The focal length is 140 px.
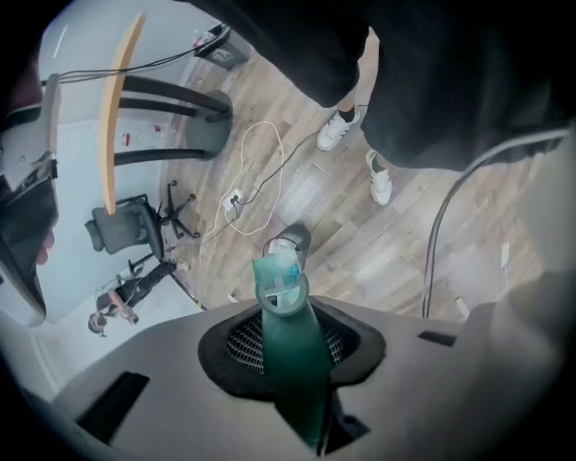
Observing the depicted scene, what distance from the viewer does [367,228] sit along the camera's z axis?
742 mm

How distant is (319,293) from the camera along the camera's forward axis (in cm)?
103.2

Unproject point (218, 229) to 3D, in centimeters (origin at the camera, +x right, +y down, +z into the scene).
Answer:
(-64.1, -1.5, 115.1)

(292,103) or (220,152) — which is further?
(220,152)

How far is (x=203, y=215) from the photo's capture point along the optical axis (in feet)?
3.798

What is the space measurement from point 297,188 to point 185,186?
1135mm

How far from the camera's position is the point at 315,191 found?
0.769 meters

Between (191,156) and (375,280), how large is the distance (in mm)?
1629

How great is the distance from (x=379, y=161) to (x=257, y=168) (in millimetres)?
695

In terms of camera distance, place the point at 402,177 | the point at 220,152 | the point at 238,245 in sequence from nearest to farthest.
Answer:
1. the point at 402,177
2. the point at 220,152
3. the point at 238,245

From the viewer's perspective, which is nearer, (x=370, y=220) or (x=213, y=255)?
(x=370, y=220)

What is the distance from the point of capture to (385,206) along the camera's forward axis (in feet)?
2.185

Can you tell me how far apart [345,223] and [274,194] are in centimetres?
47.9

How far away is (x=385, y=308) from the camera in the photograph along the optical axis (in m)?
0.890

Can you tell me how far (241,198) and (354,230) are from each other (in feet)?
2.600

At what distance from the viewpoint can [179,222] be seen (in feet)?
3.874

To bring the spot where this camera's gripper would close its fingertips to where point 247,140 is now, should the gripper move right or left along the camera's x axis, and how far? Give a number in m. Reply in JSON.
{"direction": "left", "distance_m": 0.285}

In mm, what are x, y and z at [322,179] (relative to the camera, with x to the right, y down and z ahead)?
(191, -291, 732)

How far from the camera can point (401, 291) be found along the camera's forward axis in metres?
0.796

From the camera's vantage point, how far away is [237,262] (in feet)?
4.024

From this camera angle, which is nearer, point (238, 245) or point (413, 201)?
point (413, 201)

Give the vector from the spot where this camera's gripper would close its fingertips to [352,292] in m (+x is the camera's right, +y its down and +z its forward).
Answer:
(0.477, 0.418, 0.825)

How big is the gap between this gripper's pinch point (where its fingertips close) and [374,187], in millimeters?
715

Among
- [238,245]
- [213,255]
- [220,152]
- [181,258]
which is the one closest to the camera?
[220,152]

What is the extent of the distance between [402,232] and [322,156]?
65.3cm

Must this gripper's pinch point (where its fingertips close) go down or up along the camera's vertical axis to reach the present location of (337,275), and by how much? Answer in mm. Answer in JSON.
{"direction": "down", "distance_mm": 274}

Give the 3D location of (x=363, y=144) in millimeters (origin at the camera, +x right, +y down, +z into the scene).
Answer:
(391, -456, 594)
